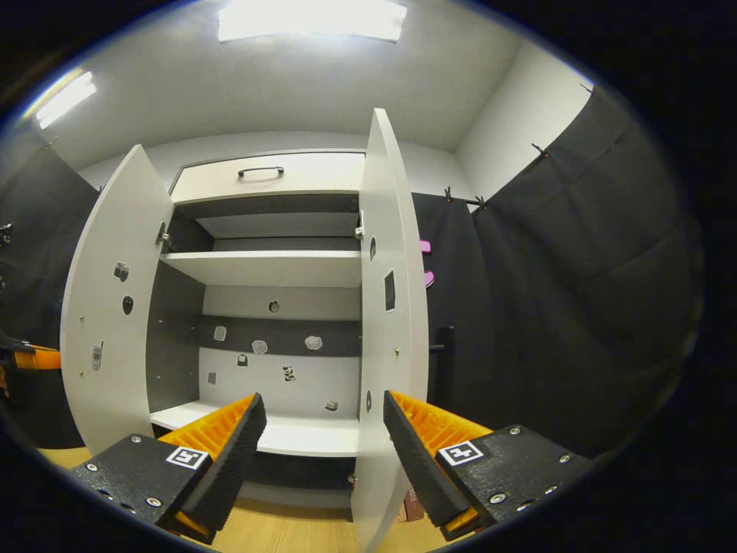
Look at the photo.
In the comparison between the surface at <138, 335> and the surface at <341, 436>, the closer to the camera is the surface at <138, 335>.
From the viewpoint of this photo, the surface at <382, 187> is 29 cm away.
The handle near <259, 169> sits 52 cm from the camera.
A straight line from the surface at <255, 274> to the handle near <259, 169> would be 31 cm long.
